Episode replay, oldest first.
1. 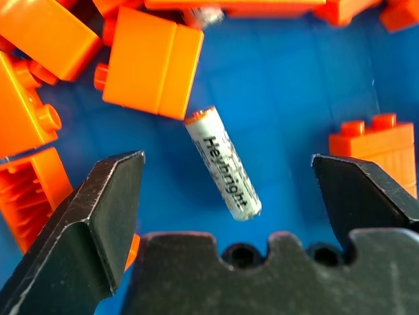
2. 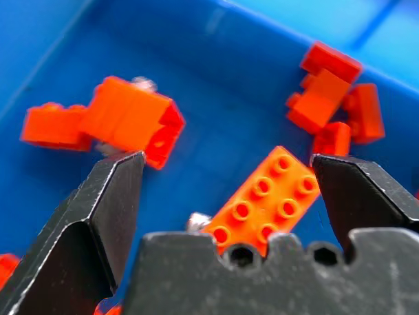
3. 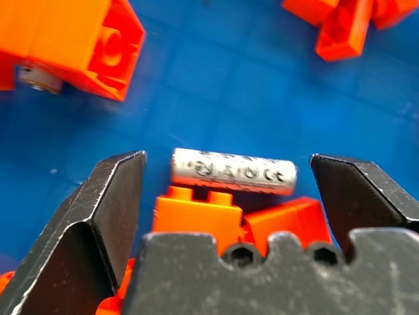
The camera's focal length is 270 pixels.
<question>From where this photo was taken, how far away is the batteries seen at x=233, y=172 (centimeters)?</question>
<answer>10.6</answer>
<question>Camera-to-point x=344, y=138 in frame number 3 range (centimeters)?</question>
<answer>12.4</answer>
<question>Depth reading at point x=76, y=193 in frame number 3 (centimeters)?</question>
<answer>6.8</answer>
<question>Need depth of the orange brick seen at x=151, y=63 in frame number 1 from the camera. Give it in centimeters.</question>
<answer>9.7</answer>
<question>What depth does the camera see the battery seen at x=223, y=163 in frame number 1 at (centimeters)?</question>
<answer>10.9</answer>
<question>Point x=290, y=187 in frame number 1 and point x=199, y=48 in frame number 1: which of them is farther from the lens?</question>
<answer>point x=290, y=187 in frame number 1</answer>
